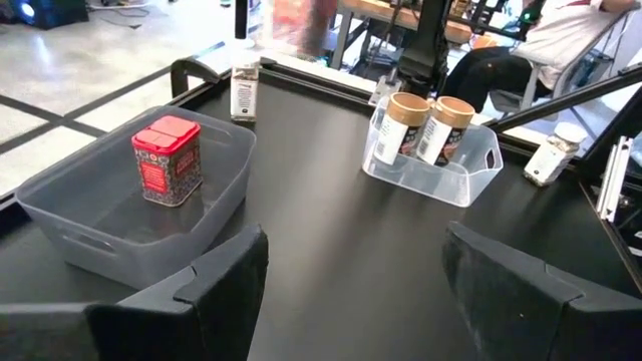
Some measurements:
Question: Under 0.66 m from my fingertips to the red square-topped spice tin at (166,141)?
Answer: yes

